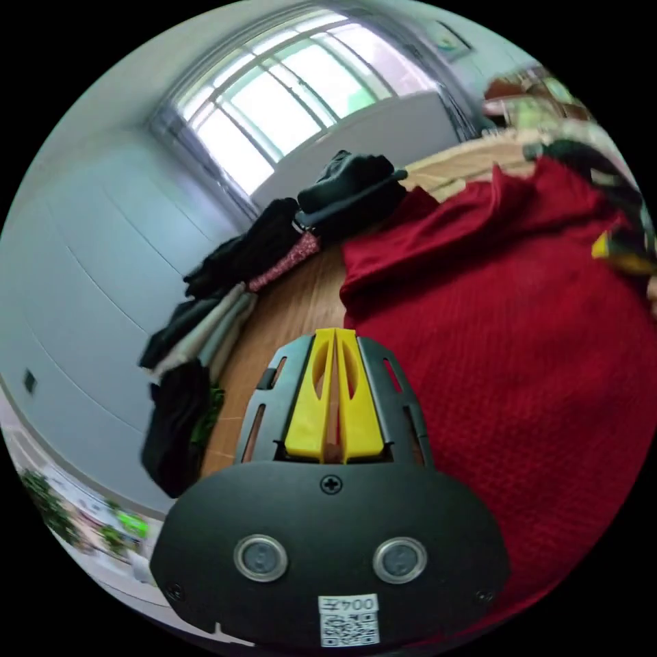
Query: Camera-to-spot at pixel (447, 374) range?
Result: 0.19 m
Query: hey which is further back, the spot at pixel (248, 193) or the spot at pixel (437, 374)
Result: the spot at pixel (248, 193)
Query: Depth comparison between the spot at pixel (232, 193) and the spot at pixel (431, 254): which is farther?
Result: the spot at pixel (232, 193)
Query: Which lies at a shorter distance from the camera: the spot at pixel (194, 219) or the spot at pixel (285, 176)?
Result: the spot at pixel (194, 219)
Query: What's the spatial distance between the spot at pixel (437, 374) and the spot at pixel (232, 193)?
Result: 3.20 m
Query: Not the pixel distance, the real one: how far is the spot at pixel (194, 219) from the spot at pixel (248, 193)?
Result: 0.95 m
